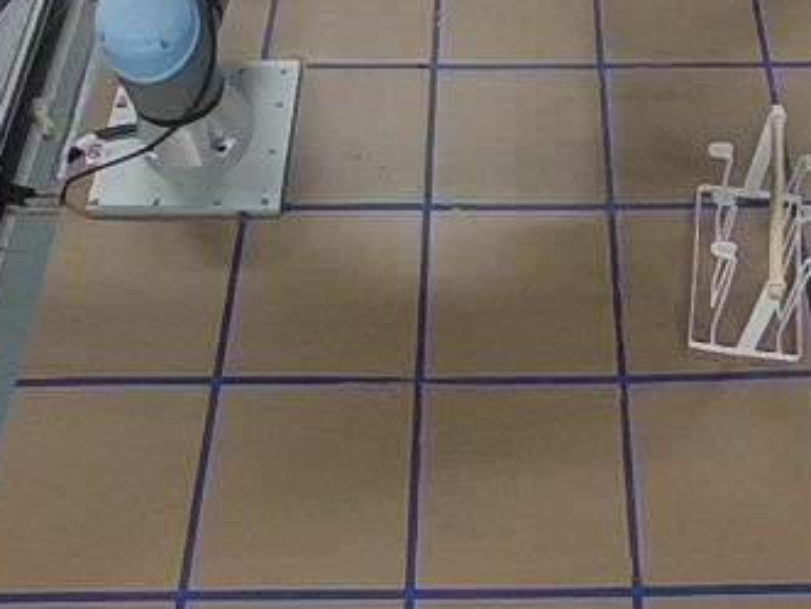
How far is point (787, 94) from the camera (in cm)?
126.3
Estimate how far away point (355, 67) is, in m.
1.30
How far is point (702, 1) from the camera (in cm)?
135.5
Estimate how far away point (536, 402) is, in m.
1.05
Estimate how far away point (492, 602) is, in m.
0.94
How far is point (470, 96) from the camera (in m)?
1.27
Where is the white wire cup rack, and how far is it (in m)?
(746, 236), 1.152 m
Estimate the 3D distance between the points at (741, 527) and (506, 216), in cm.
47.1
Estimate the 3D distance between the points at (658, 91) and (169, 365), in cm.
73.8
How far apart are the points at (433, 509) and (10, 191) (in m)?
1.65
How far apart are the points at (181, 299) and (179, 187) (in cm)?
16.0
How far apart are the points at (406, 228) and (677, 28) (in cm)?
51.5
